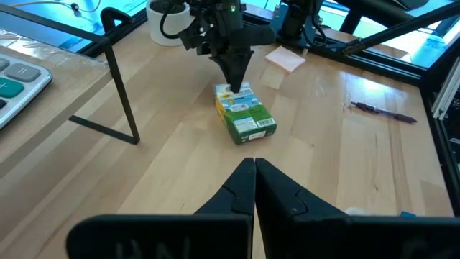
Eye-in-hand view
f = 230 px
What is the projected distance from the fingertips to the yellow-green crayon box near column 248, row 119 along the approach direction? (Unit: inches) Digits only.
11.0
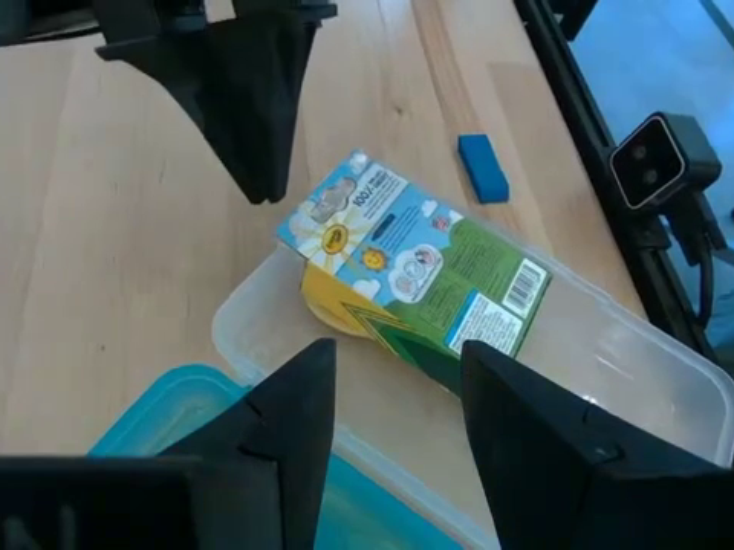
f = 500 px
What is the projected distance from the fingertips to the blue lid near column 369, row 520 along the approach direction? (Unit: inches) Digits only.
2.6
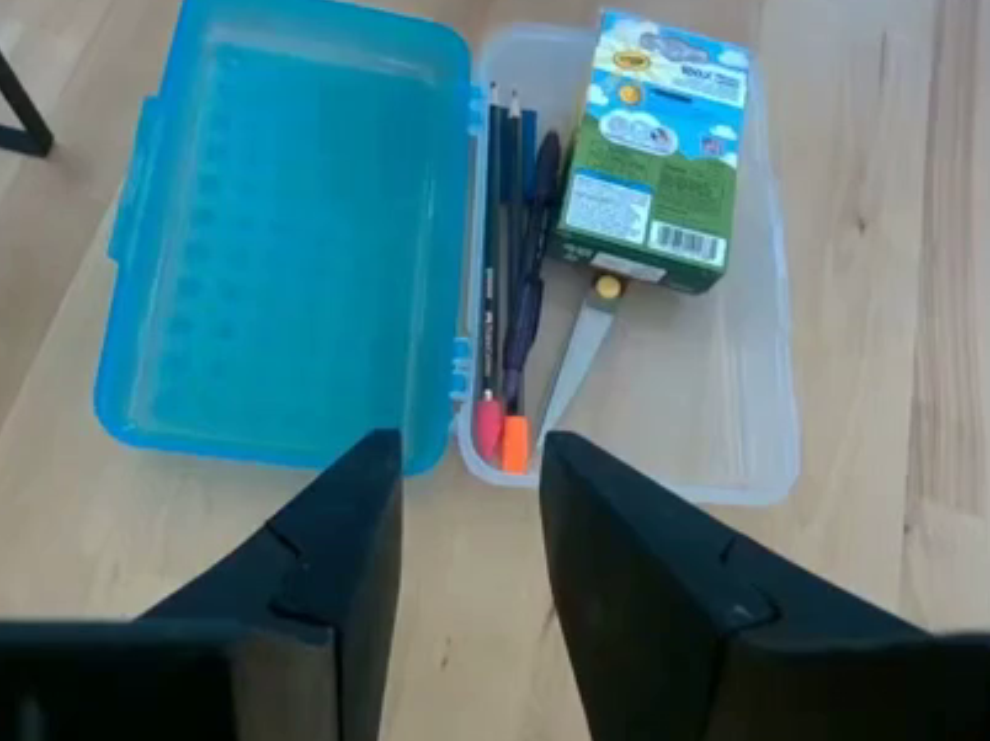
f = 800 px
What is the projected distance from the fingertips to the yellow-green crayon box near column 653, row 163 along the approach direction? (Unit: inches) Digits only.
9.9
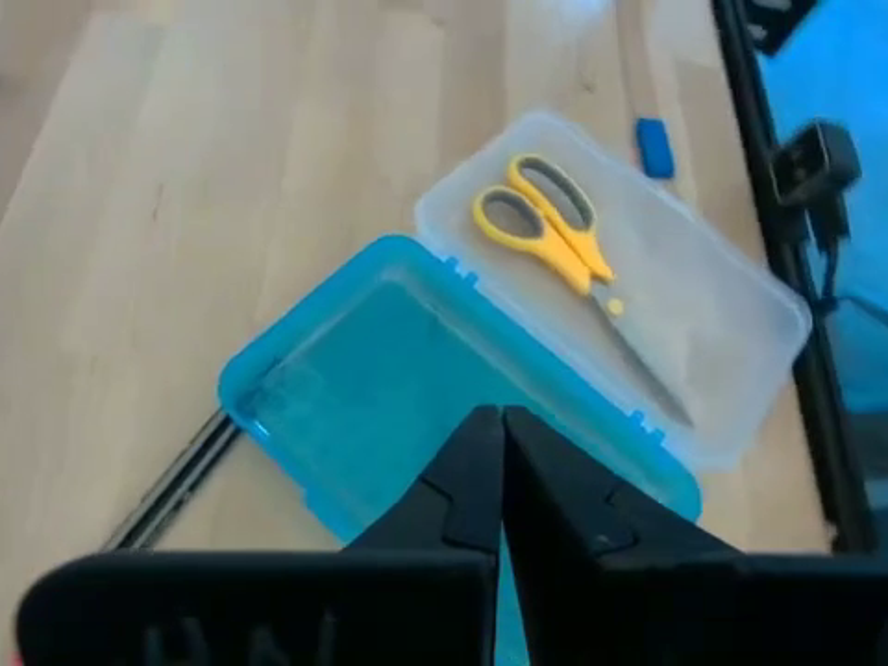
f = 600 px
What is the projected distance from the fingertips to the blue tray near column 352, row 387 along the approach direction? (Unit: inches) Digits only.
7.6
